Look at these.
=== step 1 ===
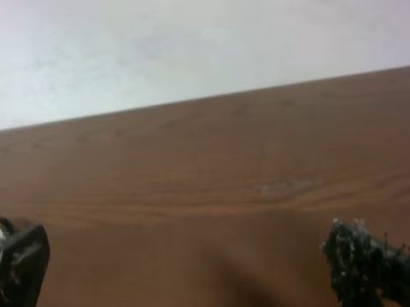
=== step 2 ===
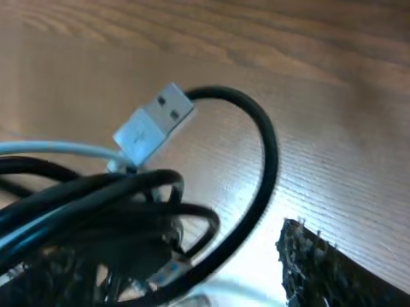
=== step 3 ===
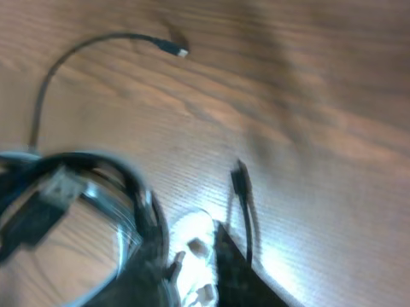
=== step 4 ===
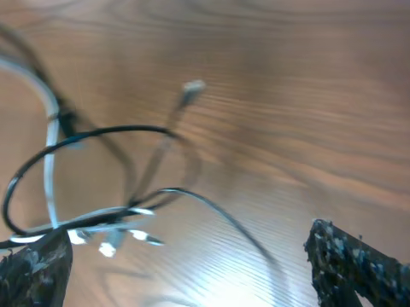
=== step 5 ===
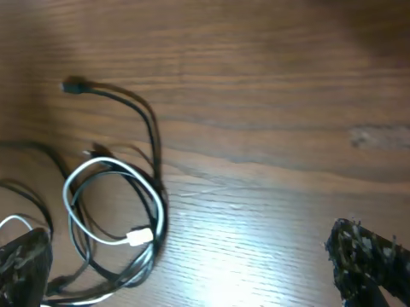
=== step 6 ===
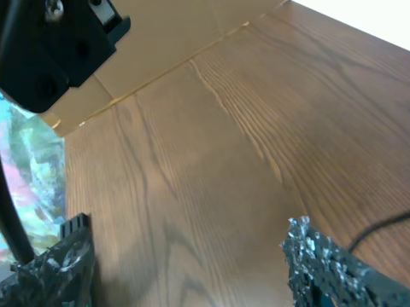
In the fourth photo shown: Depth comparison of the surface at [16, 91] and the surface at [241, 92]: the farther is the surface at [16, 91].
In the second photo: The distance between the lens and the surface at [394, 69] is 8 inches.
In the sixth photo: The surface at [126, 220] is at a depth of 22 inches.
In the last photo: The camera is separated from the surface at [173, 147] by 25 inches.
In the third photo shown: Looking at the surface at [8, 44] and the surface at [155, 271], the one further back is the surface at [8, 44].
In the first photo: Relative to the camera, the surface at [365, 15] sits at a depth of 20 inches.
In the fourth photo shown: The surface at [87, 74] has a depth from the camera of 21 inches.
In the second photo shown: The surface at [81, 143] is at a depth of 15 inches.
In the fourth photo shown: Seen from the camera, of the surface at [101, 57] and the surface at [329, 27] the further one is the surface at [101, 57].
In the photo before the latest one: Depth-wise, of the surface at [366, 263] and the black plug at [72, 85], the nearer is the surface at [366, 263].
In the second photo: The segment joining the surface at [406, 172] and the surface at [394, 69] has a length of 3 inches.
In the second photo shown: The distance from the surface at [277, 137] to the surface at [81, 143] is 11 inches.
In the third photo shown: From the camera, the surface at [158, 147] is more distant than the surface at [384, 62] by 3 inches.
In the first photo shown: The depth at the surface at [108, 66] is 23 inches.
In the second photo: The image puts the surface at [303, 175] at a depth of 9 inches.
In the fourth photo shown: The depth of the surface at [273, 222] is 13 inches.
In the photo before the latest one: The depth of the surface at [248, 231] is 9 inches.
